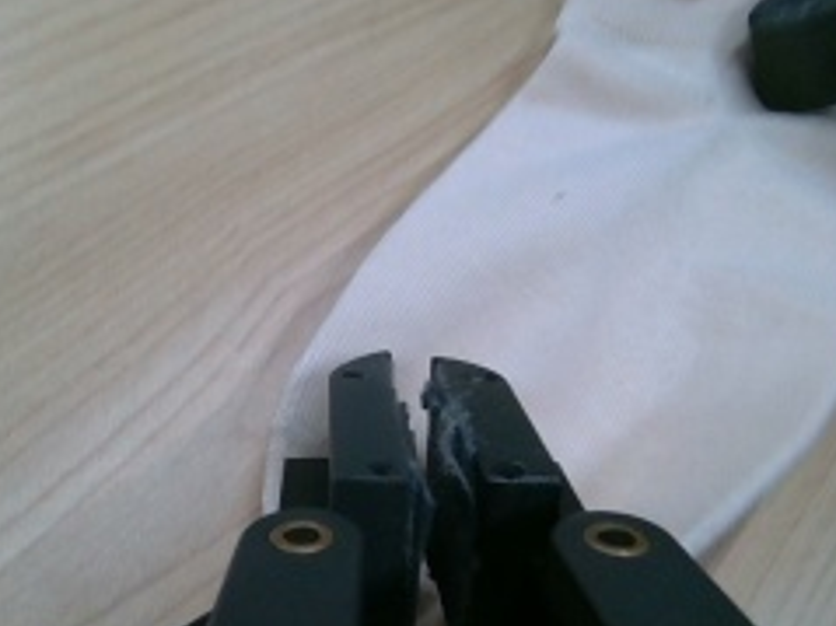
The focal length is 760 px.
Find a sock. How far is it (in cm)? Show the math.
Location: (641, 253)
Opposite edges: (434, 183), (792, 458)
Apparent span = √((792 - 434)² + (458 - 183)²) = 451 px
Physical span ≈ 8.0 cm
Depth = focal length · physical span / apparent span = 760 · 8.0 / 451 = 13.5 cm
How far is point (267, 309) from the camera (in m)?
0.122
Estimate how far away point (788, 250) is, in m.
0.154
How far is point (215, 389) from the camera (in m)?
0.113
